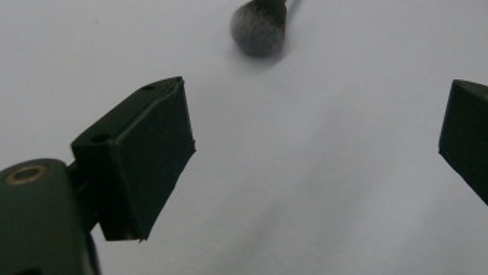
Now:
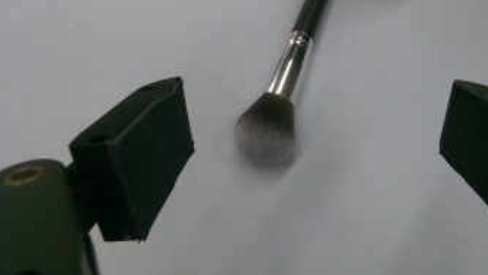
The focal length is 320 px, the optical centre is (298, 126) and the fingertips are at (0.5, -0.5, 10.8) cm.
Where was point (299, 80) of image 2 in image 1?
out of view
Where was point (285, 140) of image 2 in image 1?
[275, 28]
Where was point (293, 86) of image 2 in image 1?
out of view
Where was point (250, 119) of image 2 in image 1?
[245, 7]
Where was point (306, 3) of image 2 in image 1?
out of view
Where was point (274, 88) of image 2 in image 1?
out of view
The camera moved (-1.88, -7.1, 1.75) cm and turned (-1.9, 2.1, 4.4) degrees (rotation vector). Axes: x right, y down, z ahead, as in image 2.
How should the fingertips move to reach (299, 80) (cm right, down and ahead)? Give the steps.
In image 1: out of view, so can't triangulate
Depth ≈ 20.2 cm
Right of the camera = (x - centre x) × depth / focal length = (299 - 298) × 20.2 / 320 = 0.1 cm
Down from the camera = (y - centre y) × depth / focal length = (80 - 126) × 20.2 / 320 = -2.9 cm
Offset = (right, down, depth) - fingertips = (0.1, -2.9, 20.2) - (0.5, -0.5, 10.8) = (-0.4, -2.4, 9.4) cm
Between the fingers? no
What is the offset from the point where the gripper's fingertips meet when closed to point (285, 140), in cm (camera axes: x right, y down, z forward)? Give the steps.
In image 1: (275, 28)
Lens distortion: small
Without the rotation = (275, 28) rotated by (1.9, -2.1, -4.4) degrees = (255, 18)
Disparity in y = 18 - 140 = -122 px
Pixels from centre = 18 - 126 = -108 px
Depth = (focal length × move down - pixels from centre × move ahead) / disparity = (320 × (-7.1) - (-108) × 1.75) / (-122) = (-2272 - (-189)) / (-122) = -2083 / (-122) = 17.1 cm
Right of the camera = (x - centre x) × depth / focal length = (285 - 298) × 17.1 / 320 = -0.7 cm
Down from the camera = (y - centre y) × depth / focal length = (140 - 126) × 17.1 / 320 = 0.7 cm
Offset = (right, down, depth) - fingertips = (-0.7, 0.7, 17.1) - (0.5, -0.5, 10.8) = (-1.2, 1.2, 6.3) cm
Between the fingers? no
